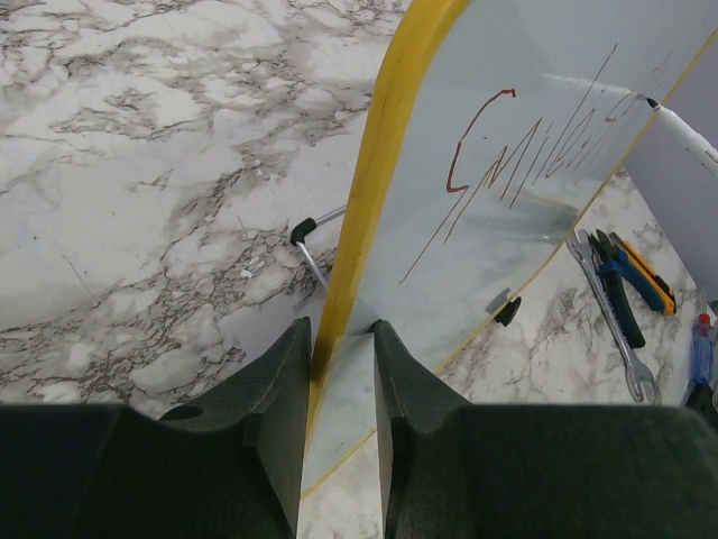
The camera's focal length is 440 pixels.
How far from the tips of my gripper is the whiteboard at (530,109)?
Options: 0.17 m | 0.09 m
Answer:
0.09 m
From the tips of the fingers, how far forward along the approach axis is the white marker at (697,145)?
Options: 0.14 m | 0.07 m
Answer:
0.14 m
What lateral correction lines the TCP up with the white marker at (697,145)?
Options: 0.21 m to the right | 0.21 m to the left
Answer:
0.21 m to the right
